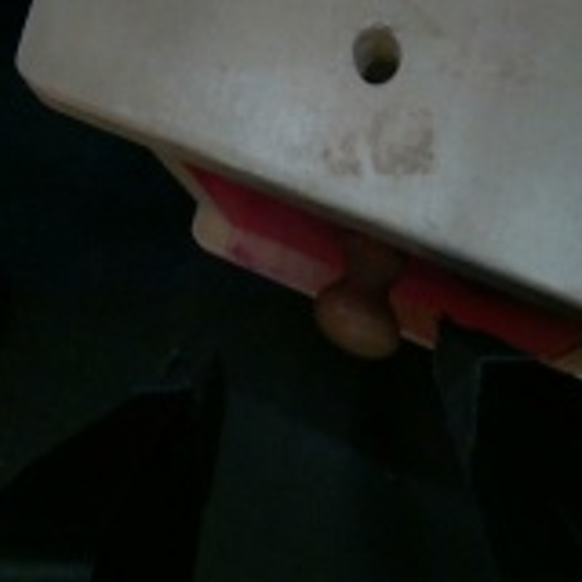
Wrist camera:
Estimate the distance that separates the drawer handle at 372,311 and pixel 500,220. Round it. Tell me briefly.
A string stretched from the drawer handle at 372,311 to pixel 500,220 would measure 0.06 m.
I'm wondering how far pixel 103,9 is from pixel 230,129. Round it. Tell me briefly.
The vector from pixel 230,129 to pixel 103,9 has a length of 0.03 m.
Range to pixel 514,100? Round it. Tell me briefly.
The depth of pixel 514,100 is 0.10 m.
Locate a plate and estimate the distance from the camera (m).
I can't answer that: there isn't a plate in the photo.
